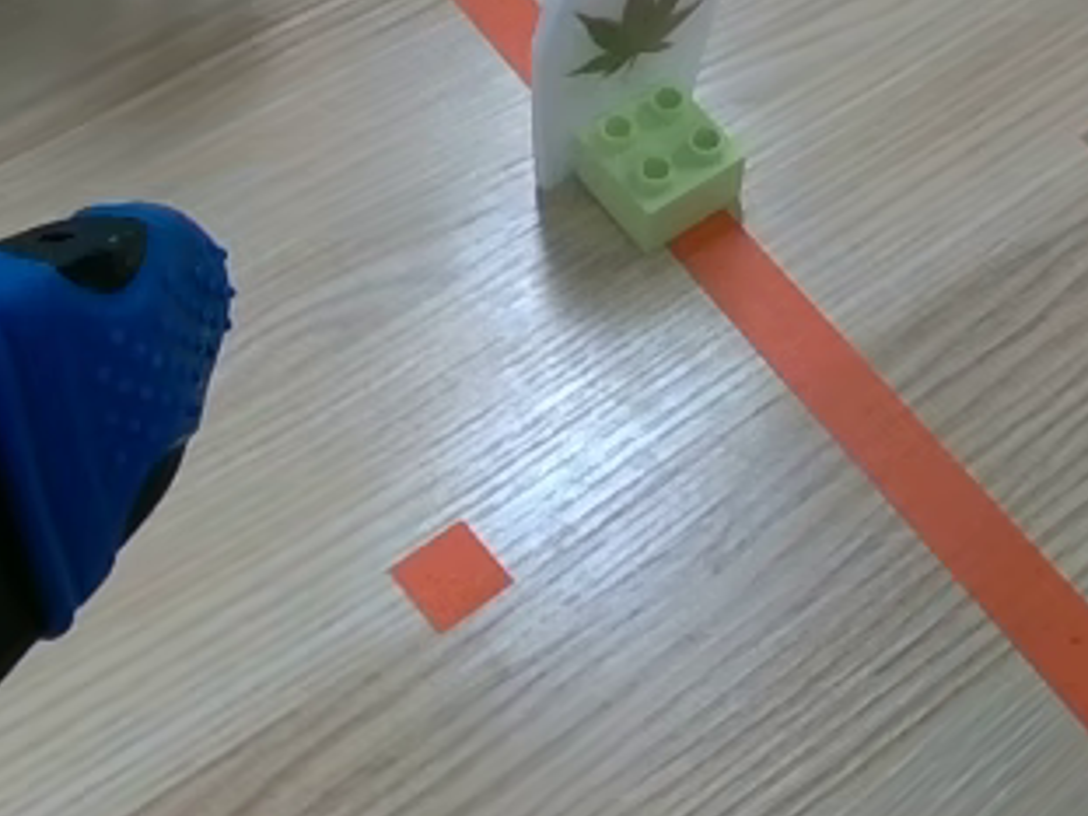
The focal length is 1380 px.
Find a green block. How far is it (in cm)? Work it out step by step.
Pixel: (662, 166)
Endpoints: (599, 202), (723, 130)
Apparent size = sqrt((723 - 599)^2 + (202 - 130)^2) = 143 px
Actual size: about 3.7 cm
Distance = focal length * actual size / apparent size = 1380 * 3.7 / 143 = 35.7 cm
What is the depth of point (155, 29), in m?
0.408
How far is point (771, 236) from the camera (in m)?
0.365
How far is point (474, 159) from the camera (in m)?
0.380
